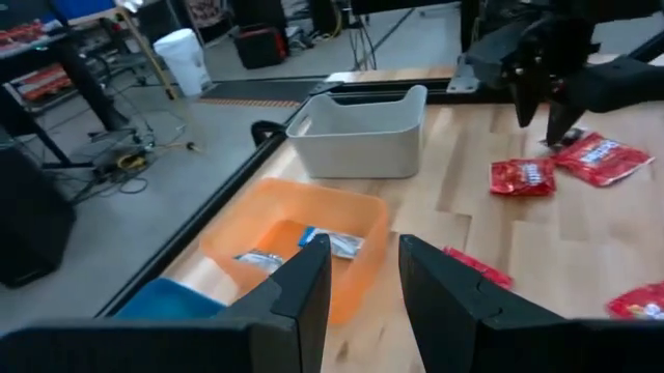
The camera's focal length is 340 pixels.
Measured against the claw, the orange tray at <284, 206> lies left.
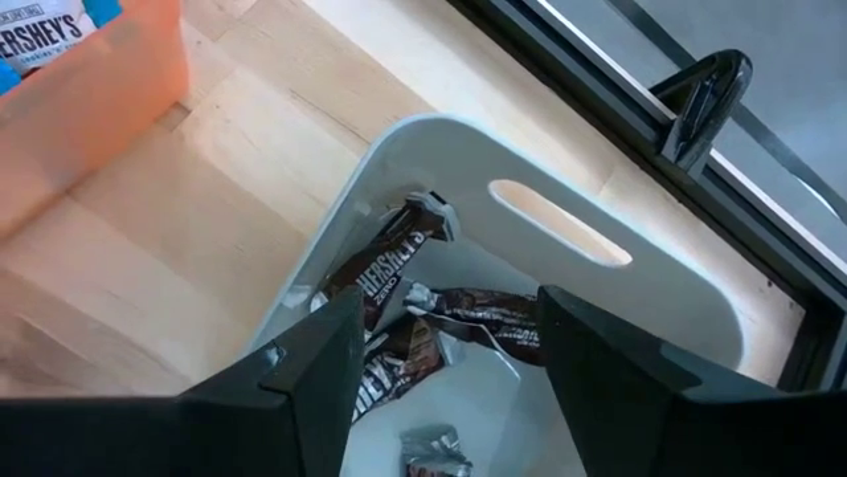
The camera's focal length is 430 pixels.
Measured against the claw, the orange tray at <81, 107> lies left.
